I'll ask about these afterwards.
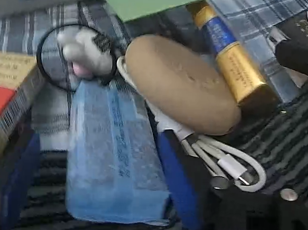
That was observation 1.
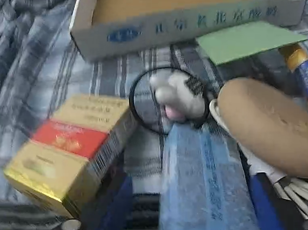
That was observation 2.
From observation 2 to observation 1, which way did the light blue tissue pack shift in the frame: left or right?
left
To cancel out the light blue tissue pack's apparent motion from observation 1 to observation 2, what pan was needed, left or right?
right
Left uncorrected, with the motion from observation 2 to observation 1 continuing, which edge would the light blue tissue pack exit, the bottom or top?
top
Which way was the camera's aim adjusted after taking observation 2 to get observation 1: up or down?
down
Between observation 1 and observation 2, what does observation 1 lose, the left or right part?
left
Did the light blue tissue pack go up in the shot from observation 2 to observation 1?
yes
